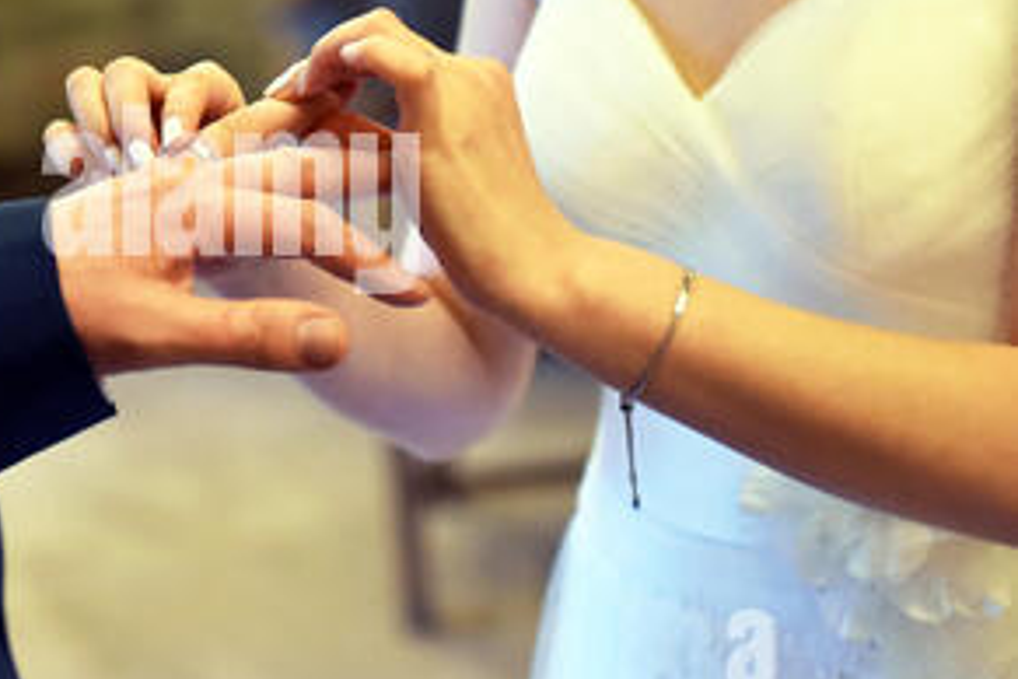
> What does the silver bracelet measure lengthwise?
13 centimeters
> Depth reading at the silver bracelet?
137 centimeters
